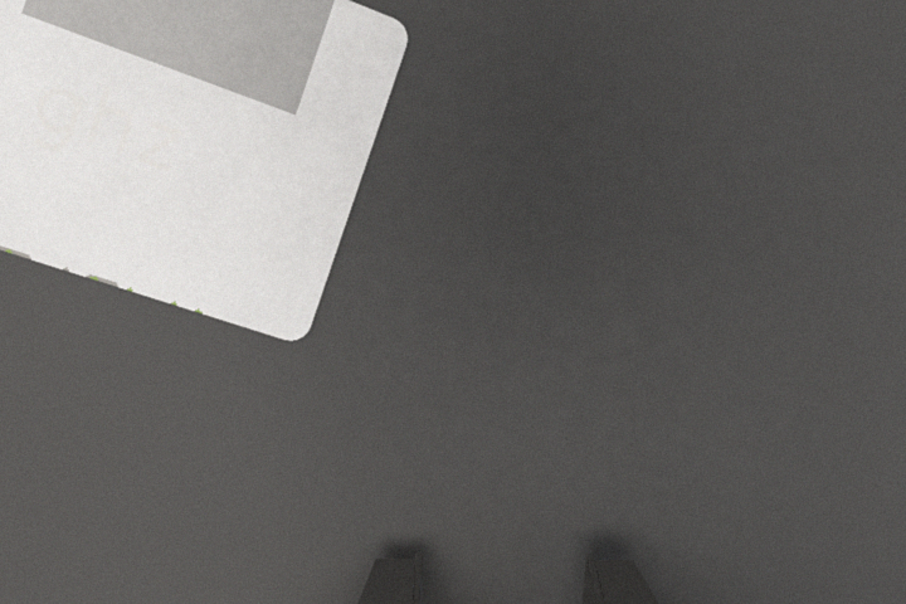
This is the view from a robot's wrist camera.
TCP to the card along tool axis: 2 cm
sideways offset of the card from fingertips: left by 5 cm
the spot at (x=287, y=261) L/R of the fingertips: left
Tool tip up/down in camera frame to the card: up
